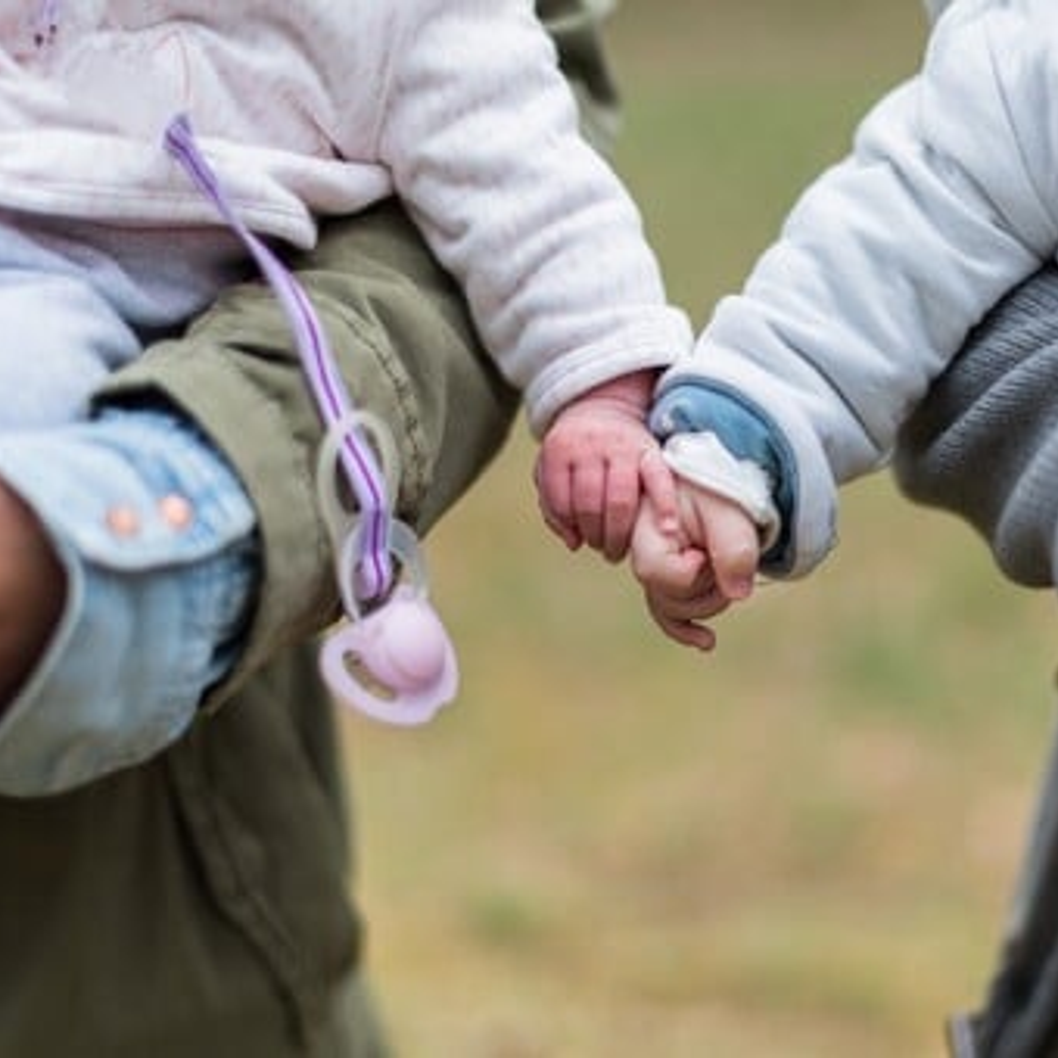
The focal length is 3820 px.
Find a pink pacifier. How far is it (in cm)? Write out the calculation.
Position in the image: (396, 627)
Edge pixels: (346, 424), (406, 723)
Apparent span = sqrt((406 - 346)^2 + (723 - 424)^2) = 305 px
Physical span ≈ 8.6 cm
Distance = focal length * physical span / apparent span = 3820 * 8.6 / 305 = 107.7 cm
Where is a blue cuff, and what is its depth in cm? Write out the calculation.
Position in the image: (119, 595)
Edge pixels: (70, 785), (166, 415)
Apparent span = sqrt((166 - 70)^2 + (785 - 415)^2) = 382 px
Physical span ≈ 10.1 cm
Distance = focal length * physical span / apparent span = 3820 * 10.1 / 382 = 101.0 cm
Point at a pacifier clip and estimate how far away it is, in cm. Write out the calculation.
Position in the image: (365, 533)
Edge pixels: (185, 116), (427, 720)
Apparent span = sqrt((427 - 185)^2 + (720 - 116)^2) = 651 px
Physical span ≈ 18.3 cm
Distance = focal length * physical span / apparent span = 3820 * 18.3 / 651 = 107.4 cm
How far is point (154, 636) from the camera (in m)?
1.010
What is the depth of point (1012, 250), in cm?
111.4
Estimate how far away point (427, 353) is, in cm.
114.0
